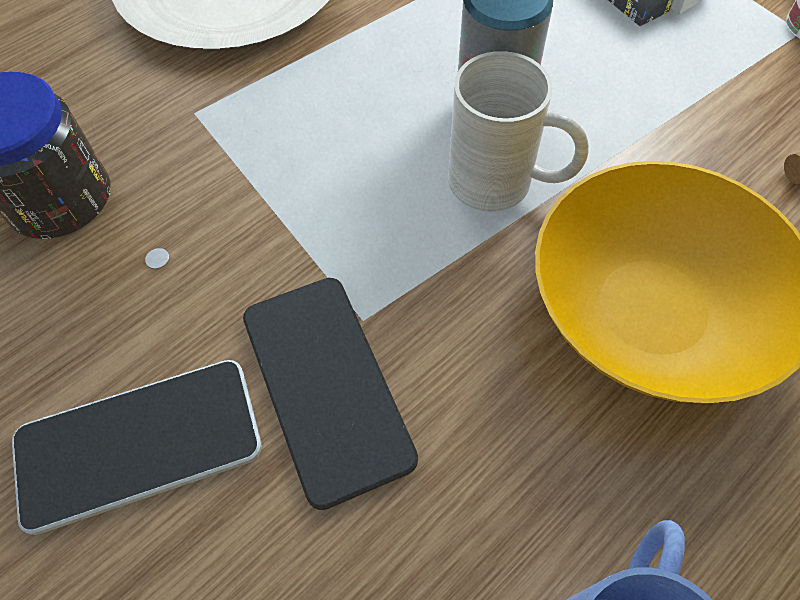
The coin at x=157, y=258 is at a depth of 53.9 cm.
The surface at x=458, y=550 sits 43.2 cm from the camera.
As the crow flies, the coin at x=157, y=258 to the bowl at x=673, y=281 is 39.7 cm.
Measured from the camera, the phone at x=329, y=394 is 47.5 cm away.
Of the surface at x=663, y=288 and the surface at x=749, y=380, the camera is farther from the surface at x=663, y=288.
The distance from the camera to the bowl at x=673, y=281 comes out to 51.9 cm.
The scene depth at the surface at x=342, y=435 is 46.0 cm.
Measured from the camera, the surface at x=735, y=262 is 51.1 cm away.
